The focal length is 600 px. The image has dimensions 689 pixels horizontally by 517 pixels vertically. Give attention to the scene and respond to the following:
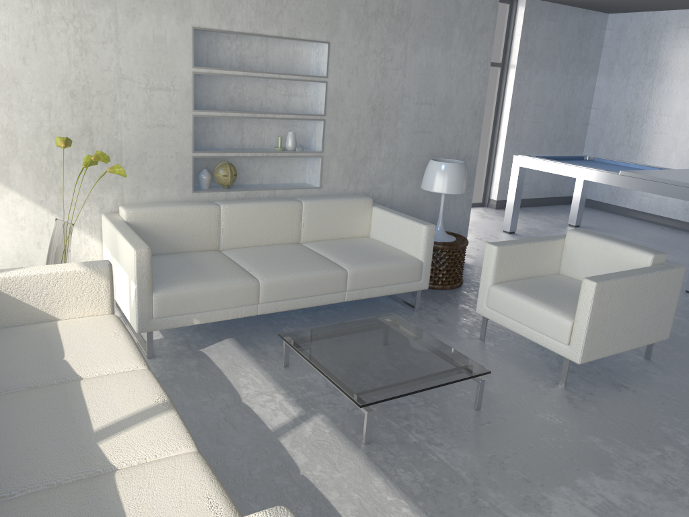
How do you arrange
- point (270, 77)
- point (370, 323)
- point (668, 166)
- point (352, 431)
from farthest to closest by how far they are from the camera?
point (668, 166) → point (270, 77) → point (370, 323) → point (352, 431)

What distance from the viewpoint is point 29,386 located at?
2.03 m

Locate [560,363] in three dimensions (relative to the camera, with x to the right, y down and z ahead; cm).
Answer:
(122, 59, 336)

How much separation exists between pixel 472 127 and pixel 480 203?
2.94m

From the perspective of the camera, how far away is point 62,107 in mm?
3259

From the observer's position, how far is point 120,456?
1.69 m

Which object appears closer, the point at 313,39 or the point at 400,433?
the point at 400,433

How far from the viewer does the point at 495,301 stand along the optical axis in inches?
135

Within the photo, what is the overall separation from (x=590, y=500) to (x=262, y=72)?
9.77 feet

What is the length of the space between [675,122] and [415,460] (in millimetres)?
6452

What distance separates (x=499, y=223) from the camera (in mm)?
6790

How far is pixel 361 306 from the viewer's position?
13.1 ft

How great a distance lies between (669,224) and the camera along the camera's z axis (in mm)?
7286

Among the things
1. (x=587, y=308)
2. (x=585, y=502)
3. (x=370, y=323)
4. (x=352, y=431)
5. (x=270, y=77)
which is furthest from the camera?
(x=270, y=77)

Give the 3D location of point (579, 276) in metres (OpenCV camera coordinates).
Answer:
(1.43, 0.11, 3.63)

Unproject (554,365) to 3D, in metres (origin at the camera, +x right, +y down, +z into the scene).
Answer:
(1.17, 0.60, 3.33)

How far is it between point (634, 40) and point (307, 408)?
6.96 metres

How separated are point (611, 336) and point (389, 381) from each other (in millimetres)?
1275

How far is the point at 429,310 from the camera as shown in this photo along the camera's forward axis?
4.00 m

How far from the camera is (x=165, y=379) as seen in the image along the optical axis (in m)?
2.87

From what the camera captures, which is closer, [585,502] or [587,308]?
[585,502]

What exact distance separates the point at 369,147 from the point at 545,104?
4.11 meters

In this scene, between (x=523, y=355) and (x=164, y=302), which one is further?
(x=523, y=355)
